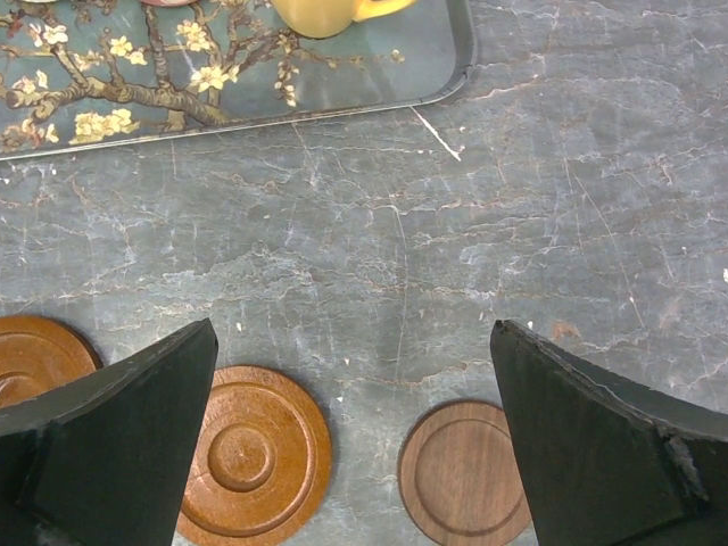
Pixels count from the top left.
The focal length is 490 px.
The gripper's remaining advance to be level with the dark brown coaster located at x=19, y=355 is 7 centimeters.
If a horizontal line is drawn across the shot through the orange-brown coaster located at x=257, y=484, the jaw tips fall above it.
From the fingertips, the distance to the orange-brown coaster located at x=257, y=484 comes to 19 centimeters.
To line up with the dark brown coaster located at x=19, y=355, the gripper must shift left.
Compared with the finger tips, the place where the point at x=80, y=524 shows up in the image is lower.
